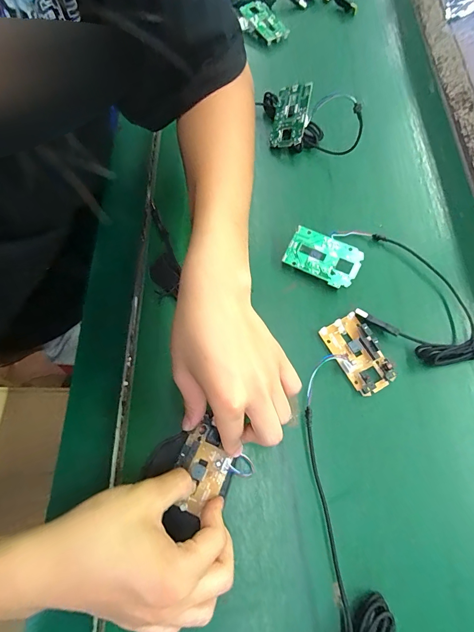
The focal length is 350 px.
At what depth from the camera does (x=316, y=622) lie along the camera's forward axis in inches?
10.54

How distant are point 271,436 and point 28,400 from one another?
334 mm

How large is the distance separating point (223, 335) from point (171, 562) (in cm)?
14.7

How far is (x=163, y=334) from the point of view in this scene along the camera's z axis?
36.0 centimetres

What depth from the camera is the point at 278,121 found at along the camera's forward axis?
45.8 cm

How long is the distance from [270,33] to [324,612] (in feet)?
2.416

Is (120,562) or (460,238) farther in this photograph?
(460,238)

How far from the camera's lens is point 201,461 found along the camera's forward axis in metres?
0.307

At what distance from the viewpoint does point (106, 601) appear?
208 millimetres

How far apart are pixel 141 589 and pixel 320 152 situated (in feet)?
1.595

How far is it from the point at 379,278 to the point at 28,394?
45.0 centimetres

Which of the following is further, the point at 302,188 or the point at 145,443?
the point at 302,188

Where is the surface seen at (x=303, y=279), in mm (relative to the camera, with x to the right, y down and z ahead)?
(74, -40, 386)

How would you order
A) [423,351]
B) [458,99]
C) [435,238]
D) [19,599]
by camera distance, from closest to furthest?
[19,599], [423,351], [435,238], [458,99]

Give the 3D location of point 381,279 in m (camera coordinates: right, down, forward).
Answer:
(0.164, -0.042, 0.395)

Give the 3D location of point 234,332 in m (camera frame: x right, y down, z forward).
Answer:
(-0.002, 0.012, 0.257)

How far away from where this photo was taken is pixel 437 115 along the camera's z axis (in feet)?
1.662

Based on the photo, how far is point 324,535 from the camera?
292 mm

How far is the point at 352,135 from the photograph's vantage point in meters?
0.515

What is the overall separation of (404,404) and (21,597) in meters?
0.326

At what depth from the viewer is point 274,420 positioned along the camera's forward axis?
0.269 m

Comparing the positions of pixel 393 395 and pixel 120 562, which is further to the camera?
pixel 393 395

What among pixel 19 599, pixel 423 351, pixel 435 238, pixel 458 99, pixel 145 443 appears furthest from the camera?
pixel 458 99
